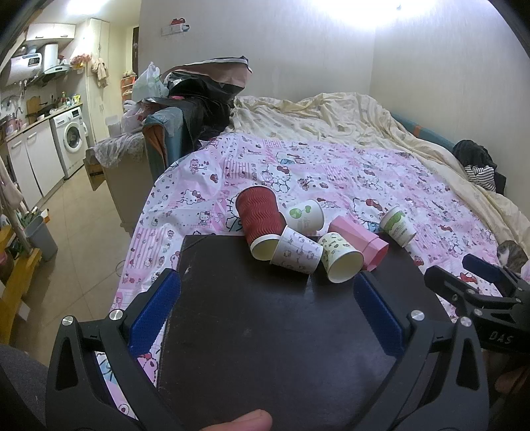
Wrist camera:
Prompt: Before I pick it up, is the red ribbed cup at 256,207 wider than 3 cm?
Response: yes

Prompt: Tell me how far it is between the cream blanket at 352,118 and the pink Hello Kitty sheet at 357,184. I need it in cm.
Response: Estimated: 101.1 cm.

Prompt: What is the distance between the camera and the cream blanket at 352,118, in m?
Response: 1.332 m, roughly.

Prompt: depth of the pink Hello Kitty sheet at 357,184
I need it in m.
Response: It's 0.614 m away.

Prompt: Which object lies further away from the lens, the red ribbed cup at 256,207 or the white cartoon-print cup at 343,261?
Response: Farther: the red ribbed cup

